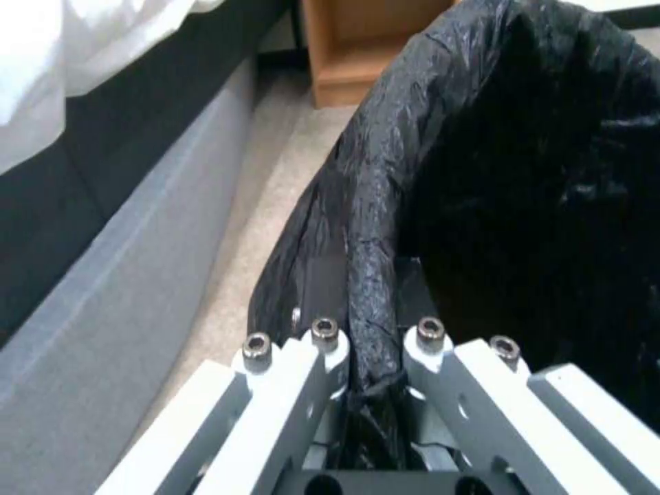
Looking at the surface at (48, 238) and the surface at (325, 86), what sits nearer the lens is the surface at (48, 238).
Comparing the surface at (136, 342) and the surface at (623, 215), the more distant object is the surface at (136, 342).
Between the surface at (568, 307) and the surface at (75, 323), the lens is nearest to the surface at (568, 307).
